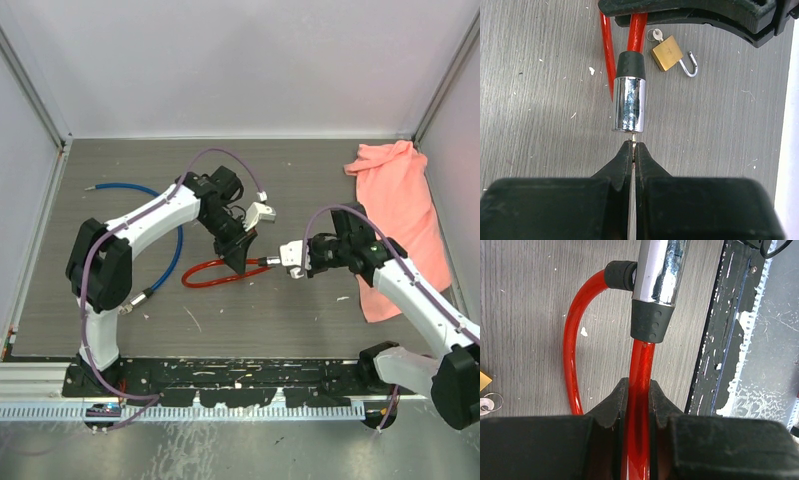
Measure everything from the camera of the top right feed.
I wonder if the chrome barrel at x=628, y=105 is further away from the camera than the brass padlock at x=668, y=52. No.
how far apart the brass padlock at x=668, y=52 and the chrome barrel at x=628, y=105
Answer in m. 0.195m.
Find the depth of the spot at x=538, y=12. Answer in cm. 23.2cm.
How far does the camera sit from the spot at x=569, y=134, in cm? 25.4cm.
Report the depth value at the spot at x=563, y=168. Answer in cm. 25.2cm.
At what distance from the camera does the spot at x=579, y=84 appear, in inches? 10.1in.
